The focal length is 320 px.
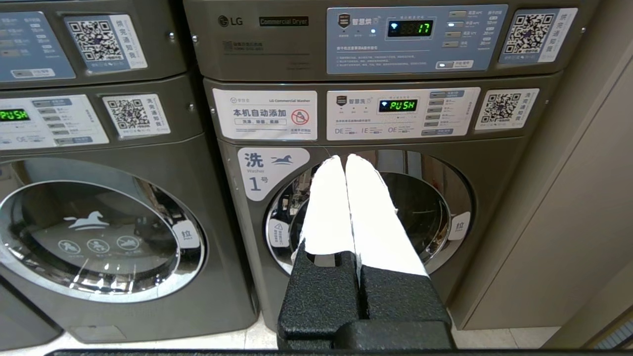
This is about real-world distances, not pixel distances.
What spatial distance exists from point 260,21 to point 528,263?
97.9 centimetres

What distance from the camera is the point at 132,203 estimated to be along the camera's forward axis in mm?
754

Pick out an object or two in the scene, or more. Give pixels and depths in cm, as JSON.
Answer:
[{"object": "washer", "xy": [420, 212], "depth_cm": 81.2}]

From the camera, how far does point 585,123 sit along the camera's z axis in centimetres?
64.3

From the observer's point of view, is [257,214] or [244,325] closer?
[257,214]

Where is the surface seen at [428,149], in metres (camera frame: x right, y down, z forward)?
(0.224, -0.058, 0.659)

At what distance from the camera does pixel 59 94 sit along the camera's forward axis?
0.560 meters

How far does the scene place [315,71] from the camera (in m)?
0.542

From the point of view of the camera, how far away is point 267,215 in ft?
2.545

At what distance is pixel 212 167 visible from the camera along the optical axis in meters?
0.741

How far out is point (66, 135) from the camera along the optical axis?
24.07 inches

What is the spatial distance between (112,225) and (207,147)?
1.122 ft

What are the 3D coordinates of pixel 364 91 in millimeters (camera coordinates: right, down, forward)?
(80, -152, 565)

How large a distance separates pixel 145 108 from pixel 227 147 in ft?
0.542

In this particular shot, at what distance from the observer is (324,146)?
0.641 m

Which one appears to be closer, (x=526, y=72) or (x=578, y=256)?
(x=526, y=72)

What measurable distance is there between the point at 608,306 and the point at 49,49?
94.9cm
